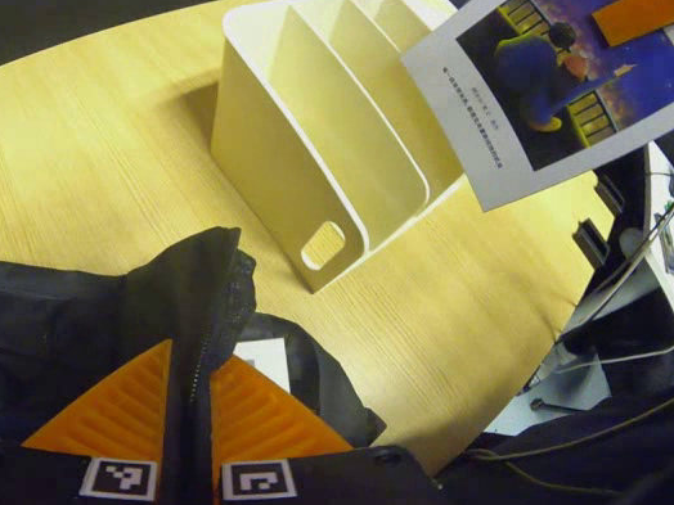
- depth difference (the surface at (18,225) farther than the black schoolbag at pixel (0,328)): 0.076m
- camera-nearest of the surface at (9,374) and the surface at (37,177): the surface at (9,374)
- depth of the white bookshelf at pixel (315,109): 0.388m
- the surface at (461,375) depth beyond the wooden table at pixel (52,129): 0.103m
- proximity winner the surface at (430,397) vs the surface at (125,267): the surface at (125,267)
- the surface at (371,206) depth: 0.413m
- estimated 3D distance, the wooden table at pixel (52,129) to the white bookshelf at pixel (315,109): 0.315m
